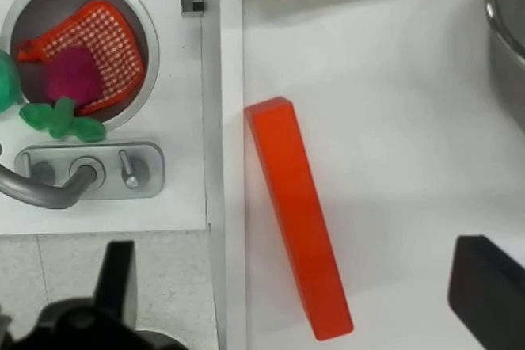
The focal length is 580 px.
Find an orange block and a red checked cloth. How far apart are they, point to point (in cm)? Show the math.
Orange block: at (299, 218), depth ≈ 21.4 cm
Red checked cloth: at (117, 45), depth ≈ 61.6 cm
Offset in the image plane ≈ 20.7 cm
Depth offset = 61.6 − 21.4 = 40.2 cm
Distance = √(offset in the image plane² + depth offset²) = √(20.7² + 40.2²) = 45.2 cm
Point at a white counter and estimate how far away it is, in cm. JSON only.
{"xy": [180, 113], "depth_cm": 60.7}
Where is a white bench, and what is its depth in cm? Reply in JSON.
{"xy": [398, 153], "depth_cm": 23.7}
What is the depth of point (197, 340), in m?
1.163
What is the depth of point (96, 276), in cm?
112.3
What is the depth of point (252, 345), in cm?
25.2
